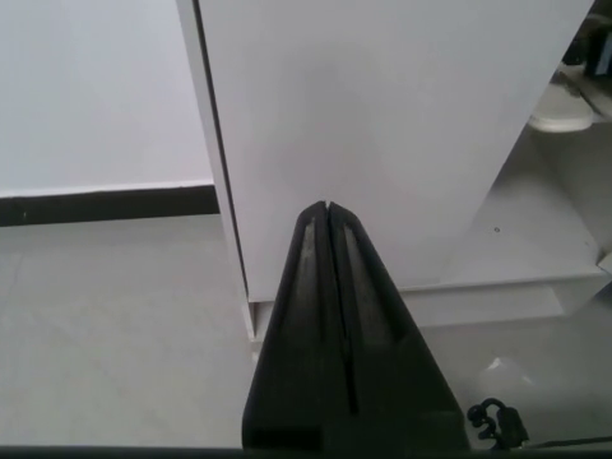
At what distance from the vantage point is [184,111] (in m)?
0.509

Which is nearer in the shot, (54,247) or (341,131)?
(341,131)

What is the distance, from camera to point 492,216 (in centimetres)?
49.8

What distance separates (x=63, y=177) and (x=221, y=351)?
32.7cm

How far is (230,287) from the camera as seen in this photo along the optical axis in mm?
576

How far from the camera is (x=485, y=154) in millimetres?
302

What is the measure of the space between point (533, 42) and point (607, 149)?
0.301 meters

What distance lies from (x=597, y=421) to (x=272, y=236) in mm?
461

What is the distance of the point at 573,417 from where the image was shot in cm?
49.9

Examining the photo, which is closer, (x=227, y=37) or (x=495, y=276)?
(x=227, y=37)

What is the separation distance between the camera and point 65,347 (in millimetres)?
519

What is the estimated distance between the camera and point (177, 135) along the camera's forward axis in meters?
0.537

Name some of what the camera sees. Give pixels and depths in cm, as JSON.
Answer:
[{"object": "slippers", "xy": [568, 109], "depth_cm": 33.8}]

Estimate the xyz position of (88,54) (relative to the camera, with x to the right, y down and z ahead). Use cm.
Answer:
(-23.9, -19.2, 44.7)

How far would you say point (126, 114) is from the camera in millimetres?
506

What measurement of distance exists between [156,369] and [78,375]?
0.314ft

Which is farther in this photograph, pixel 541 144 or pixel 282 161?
pixel 541 144

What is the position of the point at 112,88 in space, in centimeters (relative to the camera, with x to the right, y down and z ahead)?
(-22.7, -16.5, 47.8)
